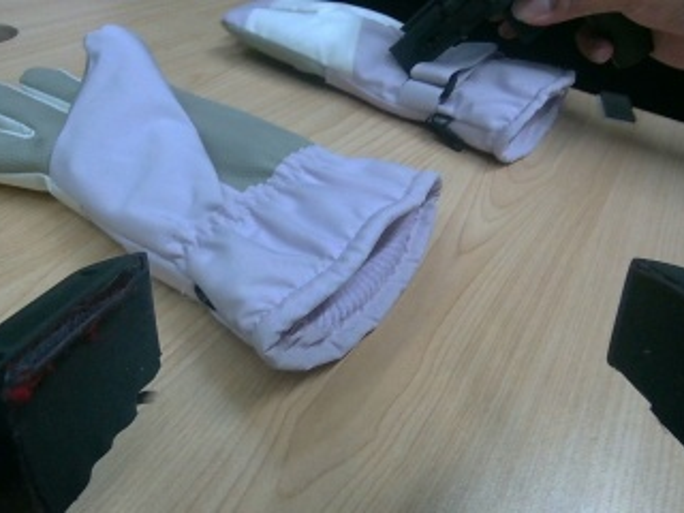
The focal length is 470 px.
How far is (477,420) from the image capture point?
15.1cm

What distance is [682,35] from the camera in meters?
0.255

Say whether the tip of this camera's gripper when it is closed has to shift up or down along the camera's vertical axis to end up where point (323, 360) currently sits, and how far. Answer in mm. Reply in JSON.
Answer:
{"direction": "down", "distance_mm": 25}

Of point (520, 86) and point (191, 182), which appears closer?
point (191, 182)

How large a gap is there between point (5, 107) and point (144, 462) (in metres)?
0.194

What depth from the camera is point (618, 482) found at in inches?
5.53

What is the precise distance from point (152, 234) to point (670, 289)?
147 millimetres

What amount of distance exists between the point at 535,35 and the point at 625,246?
0.139 meters

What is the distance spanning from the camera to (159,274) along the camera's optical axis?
16.5 cm

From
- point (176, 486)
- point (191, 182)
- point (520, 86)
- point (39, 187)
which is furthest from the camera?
point (520, 86)

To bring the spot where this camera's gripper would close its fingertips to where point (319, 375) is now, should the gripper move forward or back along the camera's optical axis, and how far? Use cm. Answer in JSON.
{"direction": "forward", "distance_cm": 4.5}

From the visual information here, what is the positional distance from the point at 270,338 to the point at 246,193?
0.072 meters

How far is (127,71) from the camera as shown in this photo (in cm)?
20.5

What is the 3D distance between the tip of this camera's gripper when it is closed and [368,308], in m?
0.059

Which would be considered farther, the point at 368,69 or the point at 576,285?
the point at 368,69

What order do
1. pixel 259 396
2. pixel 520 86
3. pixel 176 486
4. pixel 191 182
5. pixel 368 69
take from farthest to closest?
pixel 368 69 > pixel 520 86 > pixel 191 182 > pixel 259 396 > pixel 176 486

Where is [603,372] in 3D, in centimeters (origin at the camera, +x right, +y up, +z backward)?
(9.6, -4.3, -17.0)

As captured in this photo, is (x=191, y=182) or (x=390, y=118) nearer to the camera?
(x=191, y=182)

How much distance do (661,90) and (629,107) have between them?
52 mm

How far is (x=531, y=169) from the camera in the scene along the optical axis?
271 mm

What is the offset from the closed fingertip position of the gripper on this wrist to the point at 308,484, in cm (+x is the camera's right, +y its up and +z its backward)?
(-1.9, -5.7, -1.8)

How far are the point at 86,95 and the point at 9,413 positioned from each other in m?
0.185

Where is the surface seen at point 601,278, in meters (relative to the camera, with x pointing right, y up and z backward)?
(0.116, -0.010, -0.208)

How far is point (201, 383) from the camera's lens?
15.2 cm

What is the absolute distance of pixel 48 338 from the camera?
0.060 m

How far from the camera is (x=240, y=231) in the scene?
0.529 ft

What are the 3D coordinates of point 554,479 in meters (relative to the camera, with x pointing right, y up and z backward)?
(0.064, -0.067, -0.139)
